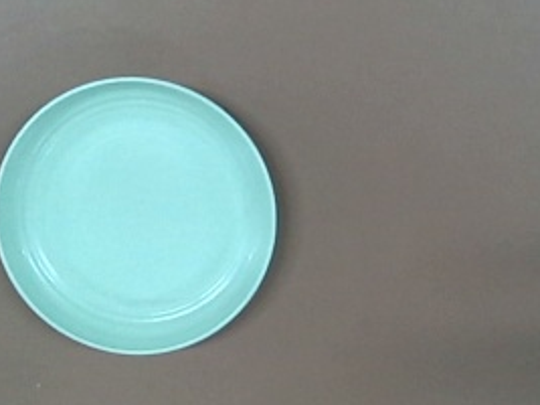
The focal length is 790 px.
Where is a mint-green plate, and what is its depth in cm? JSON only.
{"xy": [134, 203], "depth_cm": 56.8}
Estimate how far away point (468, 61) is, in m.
0.555
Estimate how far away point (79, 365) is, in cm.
59.5
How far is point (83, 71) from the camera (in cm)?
55.8
